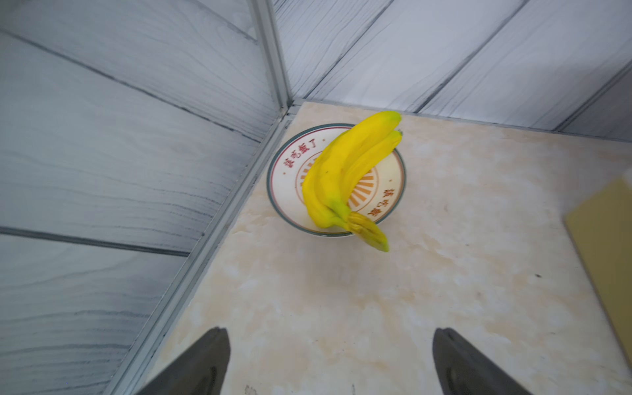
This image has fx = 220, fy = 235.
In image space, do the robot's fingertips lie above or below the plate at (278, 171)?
below

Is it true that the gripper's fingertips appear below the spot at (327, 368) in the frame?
no

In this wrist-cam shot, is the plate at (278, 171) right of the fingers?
no

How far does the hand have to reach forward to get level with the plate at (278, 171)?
26.1 cm

